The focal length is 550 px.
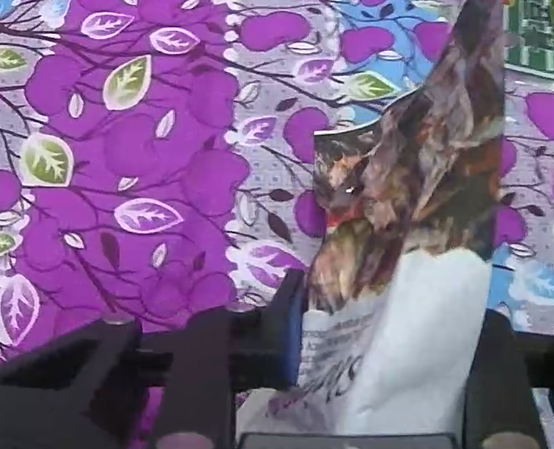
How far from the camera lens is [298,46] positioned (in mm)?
214

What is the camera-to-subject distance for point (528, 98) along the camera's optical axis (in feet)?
0.66

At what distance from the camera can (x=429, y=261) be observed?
86mm

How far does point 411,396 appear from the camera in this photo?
0.08 m

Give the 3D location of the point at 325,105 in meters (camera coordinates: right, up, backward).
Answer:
(0.018, 0.044, -0.202)

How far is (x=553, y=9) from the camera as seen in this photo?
218 mm

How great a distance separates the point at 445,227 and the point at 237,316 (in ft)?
0.14

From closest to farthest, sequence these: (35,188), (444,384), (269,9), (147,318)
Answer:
(444,384)
(147,318)
(35,188)
(269,9)

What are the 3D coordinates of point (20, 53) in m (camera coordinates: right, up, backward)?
(-0.111, 0.068, -0.209)

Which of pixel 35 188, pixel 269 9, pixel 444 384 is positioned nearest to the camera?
pixel 444 384

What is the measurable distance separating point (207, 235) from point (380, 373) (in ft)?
0.36

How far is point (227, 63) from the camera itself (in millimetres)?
212

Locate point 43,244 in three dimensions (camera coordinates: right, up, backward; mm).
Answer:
(-81, -9, -181)

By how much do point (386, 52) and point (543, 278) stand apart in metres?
0.11

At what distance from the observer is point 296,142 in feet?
0.64

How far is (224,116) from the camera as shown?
0.661ft

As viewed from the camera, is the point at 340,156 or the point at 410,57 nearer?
the point at 340,156

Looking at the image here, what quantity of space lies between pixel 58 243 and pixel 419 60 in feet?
0.51

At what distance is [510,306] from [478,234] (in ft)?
0.31

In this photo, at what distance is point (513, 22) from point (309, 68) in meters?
0.10

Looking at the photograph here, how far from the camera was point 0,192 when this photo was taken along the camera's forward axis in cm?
19.2

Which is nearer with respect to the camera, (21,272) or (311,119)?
(21,272)

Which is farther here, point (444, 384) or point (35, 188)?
point (35, 188)
